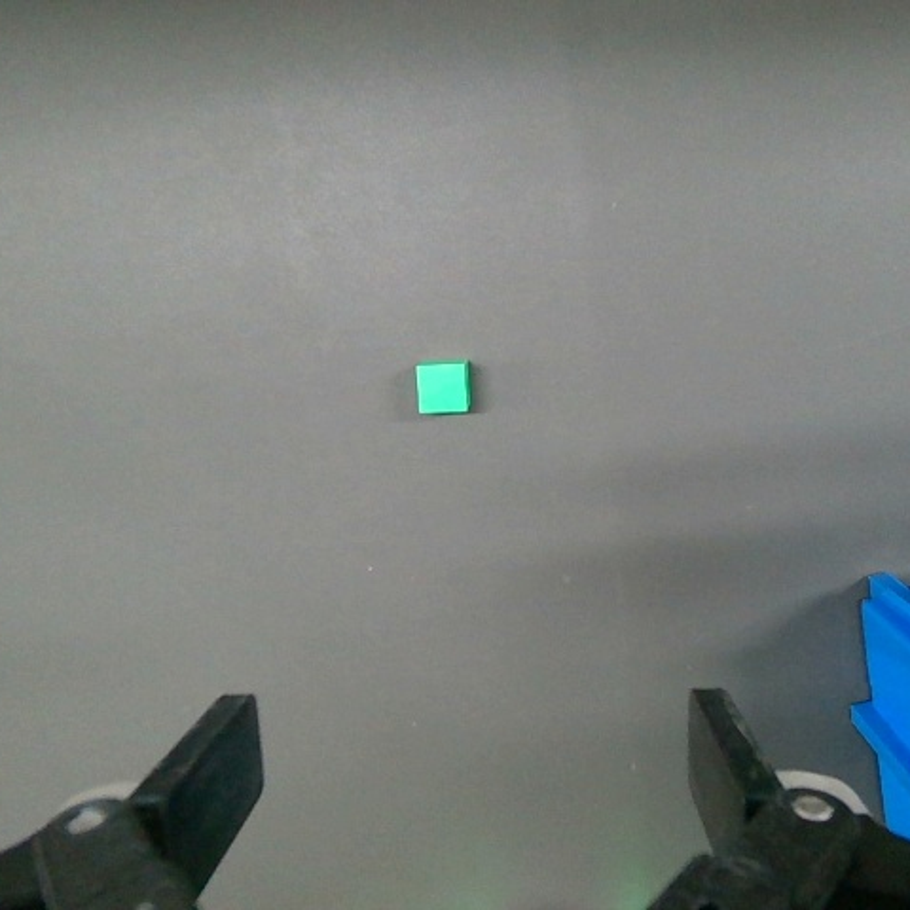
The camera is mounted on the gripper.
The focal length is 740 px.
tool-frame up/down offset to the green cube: 87 millimetres up
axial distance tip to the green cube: 379 millimetres
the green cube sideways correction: 48 millimetres left
